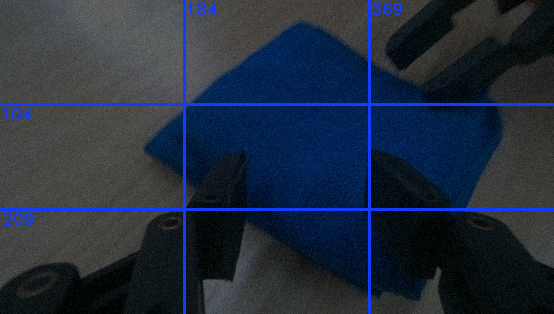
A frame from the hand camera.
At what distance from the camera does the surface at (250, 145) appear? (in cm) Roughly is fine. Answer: 15 cm
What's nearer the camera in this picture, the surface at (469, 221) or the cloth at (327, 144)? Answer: The surface at (469, 221)
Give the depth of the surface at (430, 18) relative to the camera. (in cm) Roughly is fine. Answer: 17 cm
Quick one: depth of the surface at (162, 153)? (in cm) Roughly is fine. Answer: 16 cm
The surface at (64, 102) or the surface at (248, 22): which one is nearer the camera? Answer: The surface at (64, 102)
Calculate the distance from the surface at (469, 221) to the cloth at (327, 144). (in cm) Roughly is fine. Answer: 9 cm
